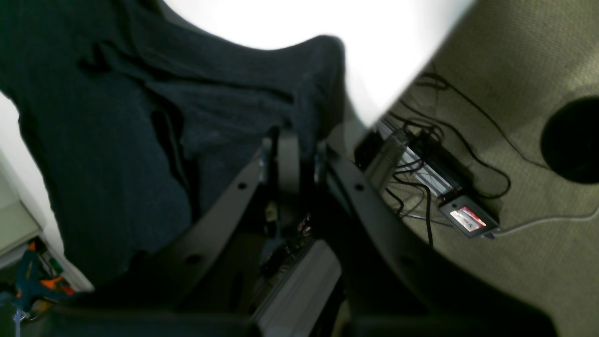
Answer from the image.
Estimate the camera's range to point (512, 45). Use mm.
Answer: About 609 mm.
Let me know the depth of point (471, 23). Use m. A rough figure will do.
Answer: About 0.63 m.
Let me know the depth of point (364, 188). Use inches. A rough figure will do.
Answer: About 3 in.
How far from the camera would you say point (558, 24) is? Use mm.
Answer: About 557 mm.
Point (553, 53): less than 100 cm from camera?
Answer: Yes.
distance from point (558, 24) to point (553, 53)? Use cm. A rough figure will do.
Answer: About 6 cm.
